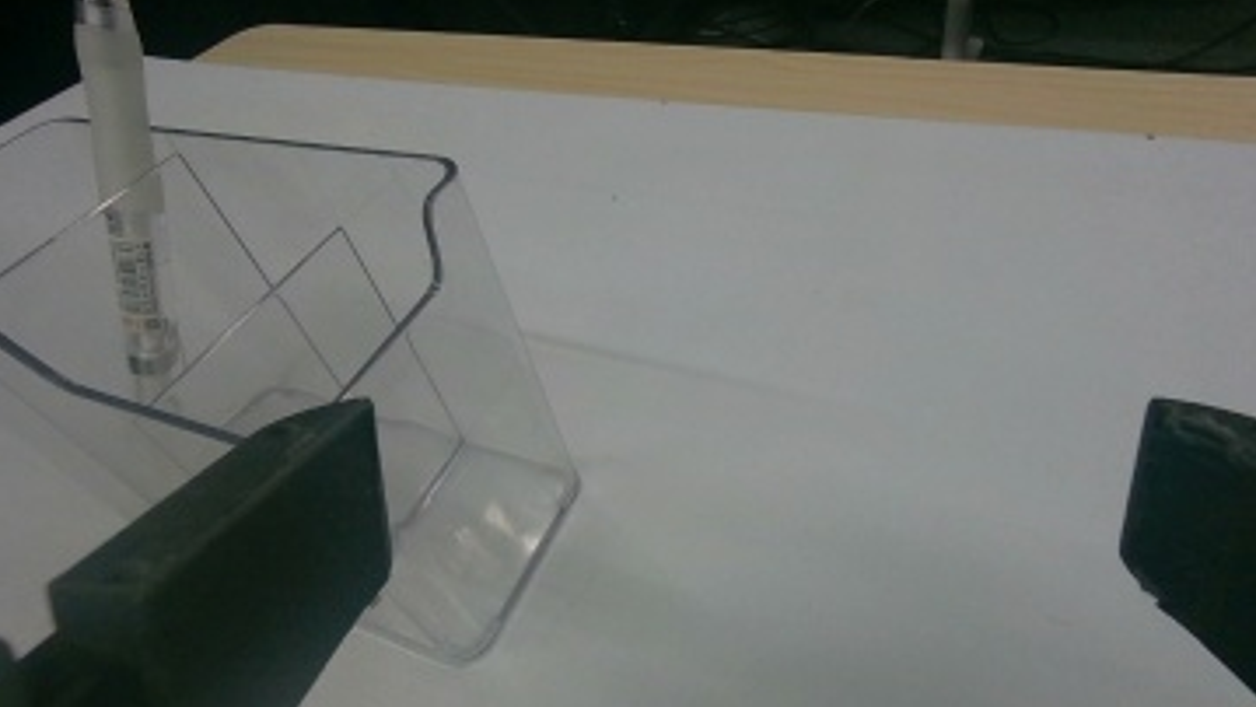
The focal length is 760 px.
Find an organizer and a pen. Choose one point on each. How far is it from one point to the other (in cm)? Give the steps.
Organizer: pixel (334, 299), depth ≈ 17.4 cm
Pen: pixel (124, 124), depth ≈ 17.3 cm
Gap across the image ≈ 6.2 cm
Depth gap = 17.4 - 17.3 = 0.1 cm
Distance = sqrt(gap across the image^2 + depth gap^2) = sqrt(6.2^2 + 0.1^2) = 6.2 cm
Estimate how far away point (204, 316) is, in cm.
19.2
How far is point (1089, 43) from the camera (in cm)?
147.1
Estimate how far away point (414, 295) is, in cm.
17.5
